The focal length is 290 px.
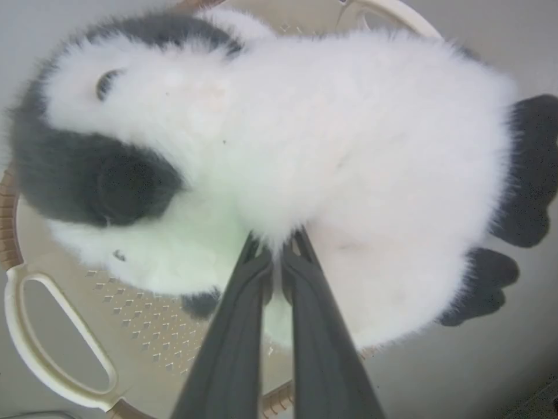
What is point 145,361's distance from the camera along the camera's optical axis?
227 mm

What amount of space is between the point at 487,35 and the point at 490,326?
0.33 m

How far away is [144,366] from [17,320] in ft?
0.31

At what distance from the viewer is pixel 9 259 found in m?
0.18

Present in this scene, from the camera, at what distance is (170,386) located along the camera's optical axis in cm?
22.0

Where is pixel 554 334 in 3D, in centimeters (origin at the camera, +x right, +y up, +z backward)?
(31.1, -14.1, -30.5)

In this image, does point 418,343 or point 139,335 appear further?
point 418,343

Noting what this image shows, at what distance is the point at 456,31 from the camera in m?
0.30

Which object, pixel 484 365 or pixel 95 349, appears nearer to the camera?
pixel 95 349

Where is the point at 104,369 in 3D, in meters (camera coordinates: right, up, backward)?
(-0.125, -0.115, -0.203)

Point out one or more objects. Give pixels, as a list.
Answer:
- basket (31,302)
- plush toy (321,146)

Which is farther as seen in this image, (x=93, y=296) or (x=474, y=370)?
(x=474, y=370)

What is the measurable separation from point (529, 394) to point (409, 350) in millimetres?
145

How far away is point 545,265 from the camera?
305 mm

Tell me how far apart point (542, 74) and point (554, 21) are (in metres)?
0.06

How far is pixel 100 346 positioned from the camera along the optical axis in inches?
8.22

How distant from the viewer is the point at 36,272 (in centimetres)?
20.0

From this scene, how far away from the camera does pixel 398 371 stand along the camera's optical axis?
1.072 ft
